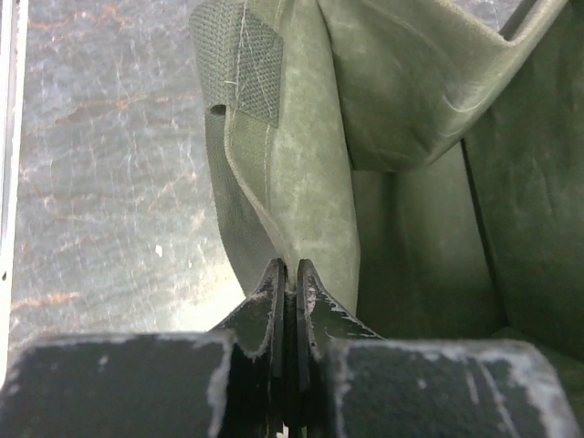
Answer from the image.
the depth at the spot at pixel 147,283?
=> 0.362 m
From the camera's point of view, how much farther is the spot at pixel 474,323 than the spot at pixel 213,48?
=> 0.181 m
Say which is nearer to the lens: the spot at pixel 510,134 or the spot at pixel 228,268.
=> the spot at pixel 510,134
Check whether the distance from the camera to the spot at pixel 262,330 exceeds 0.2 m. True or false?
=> false
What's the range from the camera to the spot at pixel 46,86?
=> 0.362 m
